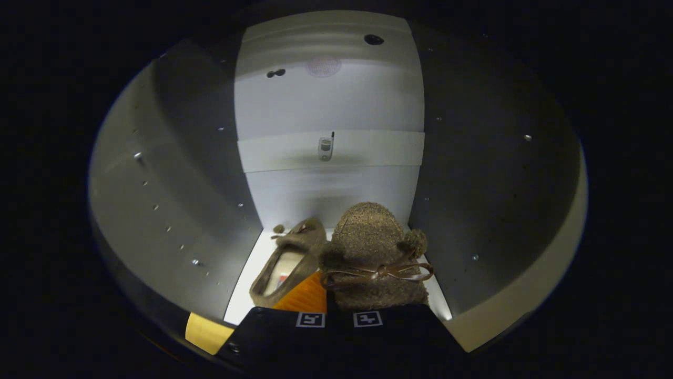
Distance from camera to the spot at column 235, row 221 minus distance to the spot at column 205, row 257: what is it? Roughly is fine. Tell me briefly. Around 10 centimeters, I think.
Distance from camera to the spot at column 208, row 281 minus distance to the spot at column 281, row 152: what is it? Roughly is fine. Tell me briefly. Around -13 centimeters, I think.
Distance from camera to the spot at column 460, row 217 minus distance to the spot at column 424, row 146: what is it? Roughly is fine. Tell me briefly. Around -9 centimeters, I think.
